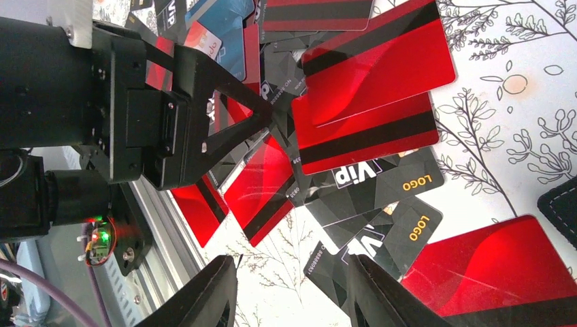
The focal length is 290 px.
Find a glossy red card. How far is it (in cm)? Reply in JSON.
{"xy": [375, 66], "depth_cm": 17.3}
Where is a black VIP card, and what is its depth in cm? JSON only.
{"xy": [383, 241], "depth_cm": 16.9}
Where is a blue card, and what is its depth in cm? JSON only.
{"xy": [221, 13], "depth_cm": 25.2}
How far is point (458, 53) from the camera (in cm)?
14.8
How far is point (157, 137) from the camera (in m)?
0.138
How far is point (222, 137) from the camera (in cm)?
16.8
